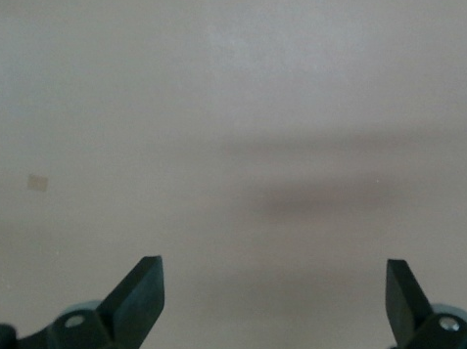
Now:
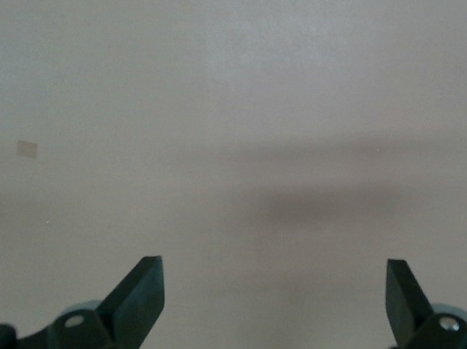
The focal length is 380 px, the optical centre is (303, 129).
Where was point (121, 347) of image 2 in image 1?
on the gripper
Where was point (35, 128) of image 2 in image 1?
[46, 163]
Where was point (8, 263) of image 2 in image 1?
[19, 294]
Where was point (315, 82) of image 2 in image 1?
[318, 118]
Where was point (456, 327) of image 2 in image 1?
on the gripper
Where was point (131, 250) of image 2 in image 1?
hidden
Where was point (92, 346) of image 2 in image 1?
on the gripper
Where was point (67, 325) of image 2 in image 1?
on the gripper
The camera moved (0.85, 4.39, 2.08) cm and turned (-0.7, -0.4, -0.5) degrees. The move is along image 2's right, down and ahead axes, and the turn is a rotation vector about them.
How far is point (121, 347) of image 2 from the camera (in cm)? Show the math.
Match in image 1: it moves with the camera, so can't triangulate
Depth ≈ 11.8 cm
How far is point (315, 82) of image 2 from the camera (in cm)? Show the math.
Match in image 1: (318, 118)
Lens distortion: small
With the camera's turn undone = (318, 118) rotated by (0.7, 0.4, 0.5) degrees = (321, 113)
Parallax in y = 113 − 82 = 31 px
Pixels from centre = 113 − 129 = -16 px
Depth = (focal length × move down − pixels from centre × move ahead) / parallax = (380 × 4.39 − (-16) × 2.08) / 31 = (1668.2 − (-33.28)) / 31 = 1701.48 / 31 = 54.9 cm
